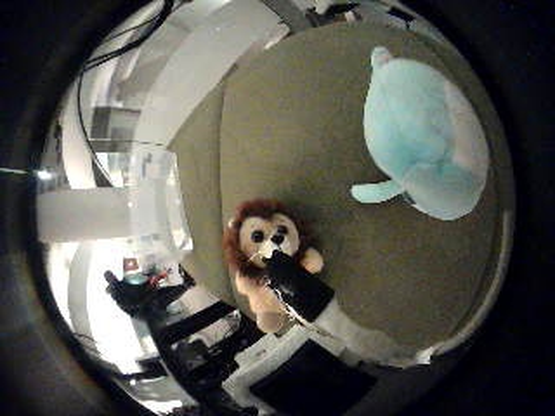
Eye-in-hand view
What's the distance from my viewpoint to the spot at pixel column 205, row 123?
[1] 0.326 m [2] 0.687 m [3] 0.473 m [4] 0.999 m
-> 1
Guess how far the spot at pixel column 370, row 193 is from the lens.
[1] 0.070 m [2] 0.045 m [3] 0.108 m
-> 3
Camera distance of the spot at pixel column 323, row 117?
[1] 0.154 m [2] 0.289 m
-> 1
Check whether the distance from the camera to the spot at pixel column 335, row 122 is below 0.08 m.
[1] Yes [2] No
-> 2
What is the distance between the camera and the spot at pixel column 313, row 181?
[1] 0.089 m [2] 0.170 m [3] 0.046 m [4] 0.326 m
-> 2
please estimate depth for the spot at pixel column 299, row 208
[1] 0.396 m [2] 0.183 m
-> 2
